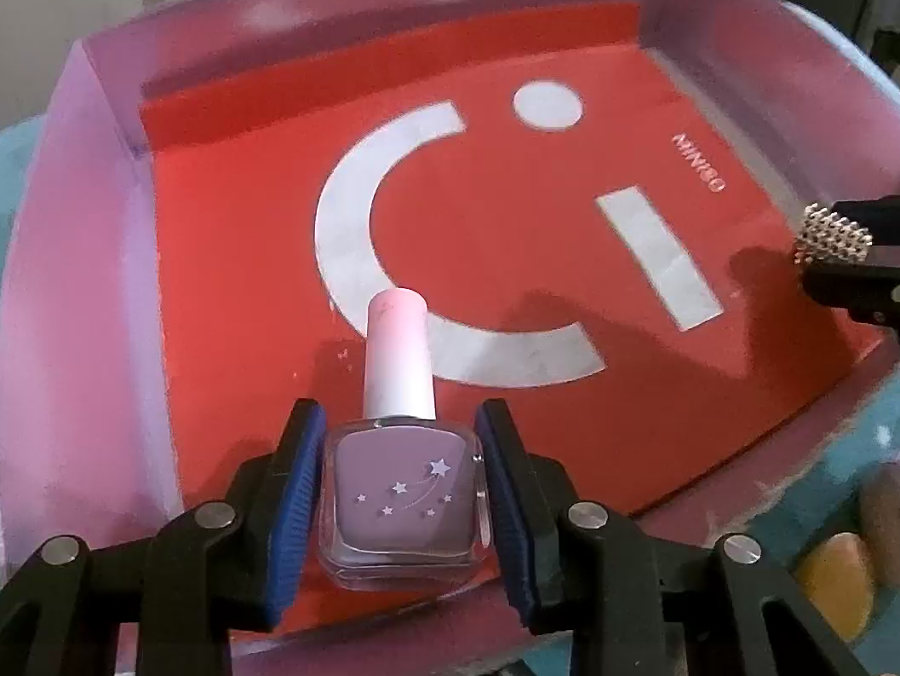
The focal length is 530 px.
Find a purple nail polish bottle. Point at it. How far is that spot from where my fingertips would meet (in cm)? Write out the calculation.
Where the fingertips would meet: at (397, 418), depth ≈ 13.1 cm
Purple nail polish bottle: at (404, 492), depth ≈ 9.9 cm
Forward = object depth - fingertip depth = 9.9 - 13.1 = -3.2 cm
Right of the fingertips ≈ 0.1 cm
Down from the fingertips ≈ 0.7 cm
Straight-line distance = sqrt(forward^2 + right^2 + down^2) = sqrt((-3.2)^2 + 0.1^2 + 0.7^2) = 3.3 cm
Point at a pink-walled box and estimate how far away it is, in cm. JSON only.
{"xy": [87, 461], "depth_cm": 11.0}
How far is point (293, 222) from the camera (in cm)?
19.3
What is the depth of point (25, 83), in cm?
94.4
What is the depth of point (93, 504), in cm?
10.4
